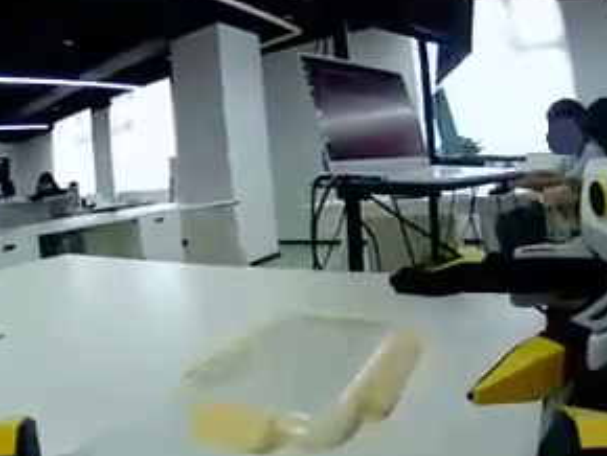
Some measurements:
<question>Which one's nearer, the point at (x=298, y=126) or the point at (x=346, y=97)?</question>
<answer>The point at (x=346, y=97).</answer>
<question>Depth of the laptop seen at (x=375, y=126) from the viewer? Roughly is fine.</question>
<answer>About 89 centimetres.</answer>
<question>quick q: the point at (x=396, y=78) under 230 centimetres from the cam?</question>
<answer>Yes.</answer>
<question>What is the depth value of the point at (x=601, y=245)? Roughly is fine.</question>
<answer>About 24 centimetres.</answer>
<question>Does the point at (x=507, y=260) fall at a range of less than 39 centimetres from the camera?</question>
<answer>Yes.</answer>
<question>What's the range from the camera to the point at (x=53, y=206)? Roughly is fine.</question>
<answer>About 380 centimetres.</answer>
